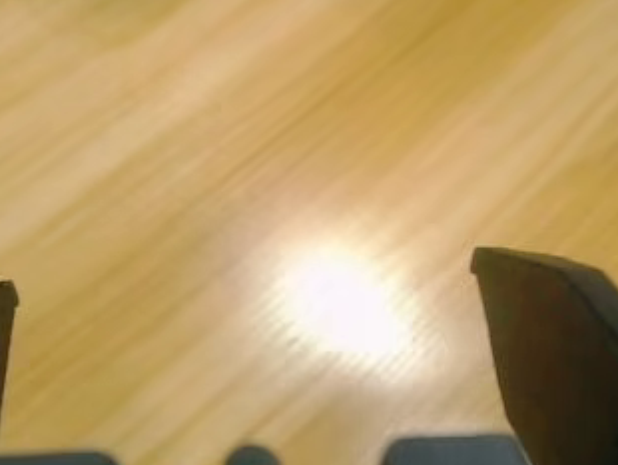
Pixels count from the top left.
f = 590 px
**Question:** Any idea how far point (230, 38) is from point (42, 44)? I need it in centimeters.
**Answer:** 7.9 centimeters

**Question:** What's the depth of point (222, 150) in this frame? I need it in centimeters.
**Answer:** 25.8 centimeters

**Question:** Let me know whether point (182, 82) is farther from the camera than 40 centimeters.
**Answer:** No

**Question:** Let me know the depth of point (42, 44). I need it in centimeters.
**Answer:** 24.5 centimeters

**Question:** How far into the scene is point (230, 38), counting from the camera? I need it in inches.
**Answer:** 10.8 inches

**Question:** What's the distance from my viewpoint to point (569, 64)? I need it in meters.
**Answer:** 0.329 meters

